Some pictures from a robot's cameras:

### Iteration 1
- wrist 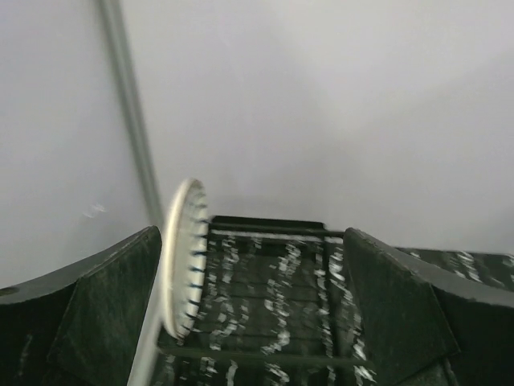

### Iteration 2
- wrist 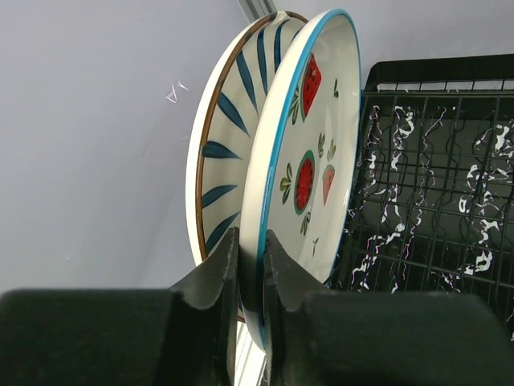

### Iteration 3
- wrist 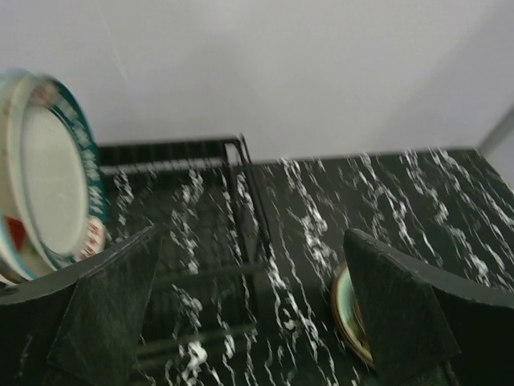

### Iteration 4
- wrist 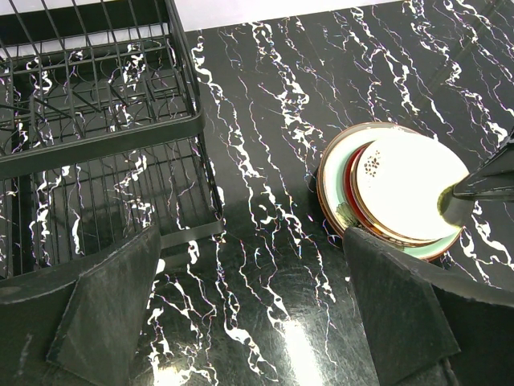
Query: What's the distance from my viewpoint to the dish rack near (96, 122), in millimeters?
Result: About 489 mm
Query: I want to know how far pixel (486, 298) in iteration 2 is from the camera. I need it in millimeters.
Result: About 385 mm
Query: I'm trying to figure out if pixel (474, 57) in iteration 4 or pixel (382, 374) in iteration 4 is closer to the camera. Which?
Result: Pixel (382, 374) in iteration 4
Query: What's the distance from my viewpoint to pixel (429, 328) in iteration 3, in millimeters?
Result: About 78 mm
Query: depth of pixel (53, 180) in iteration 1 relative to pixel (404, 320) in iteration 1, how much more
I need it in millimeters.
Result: About 308 mm
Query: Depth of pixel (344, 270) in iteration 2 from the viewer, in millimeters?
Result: About 469 mm
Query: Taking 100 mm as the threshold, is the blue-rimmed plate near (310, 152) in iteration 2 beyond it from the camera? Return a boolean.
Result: True
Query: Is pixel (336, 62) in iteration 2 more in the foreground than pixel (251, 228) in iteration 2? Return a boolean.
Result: False
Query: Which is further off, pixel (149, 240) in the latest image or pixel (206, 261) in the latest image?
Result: Pixel (206, 261) in the latest image
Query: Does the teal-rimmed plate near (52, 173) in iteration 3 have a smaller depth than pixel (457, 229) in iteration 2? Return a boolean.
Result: True
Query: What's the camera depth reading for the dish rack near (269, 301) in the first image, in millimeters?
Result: About 689 mm
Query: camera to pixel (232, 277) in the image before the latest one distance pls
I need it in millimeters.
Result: About 584 mm
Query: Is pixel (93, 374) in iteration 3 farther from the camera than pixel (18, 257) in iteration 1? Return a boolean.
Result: False
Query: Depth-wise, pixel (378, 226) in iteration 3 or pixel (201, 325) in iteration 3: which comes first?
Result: Pixel (201, 325) in iteration 3
